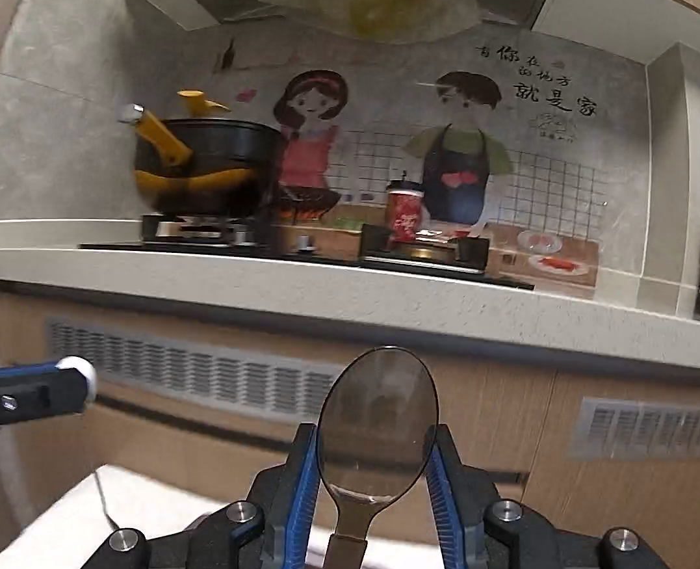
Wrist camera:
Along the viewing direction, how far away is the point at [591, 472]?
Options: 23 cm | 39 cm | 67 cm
39 cm
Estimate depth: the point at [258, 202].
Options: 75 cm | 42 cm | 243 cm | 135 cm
75 cm
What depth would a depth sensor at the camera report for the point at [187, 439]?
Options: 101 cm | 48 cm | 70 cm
48 cm
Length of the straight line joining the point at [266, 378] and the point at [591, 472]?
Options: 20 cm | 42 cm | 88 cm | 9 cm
42 cm
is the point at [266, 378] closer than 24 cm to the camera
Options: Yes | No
No
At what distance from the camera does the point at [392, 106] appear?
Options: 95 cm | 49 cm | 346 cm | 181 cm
95 cm
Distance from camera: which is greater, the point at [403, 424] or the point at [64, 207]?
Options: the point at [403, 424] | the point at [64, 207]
the point at [64, 207]
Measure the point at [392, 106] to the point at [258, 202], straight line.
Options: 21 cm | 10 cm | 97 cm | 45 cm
45 cm
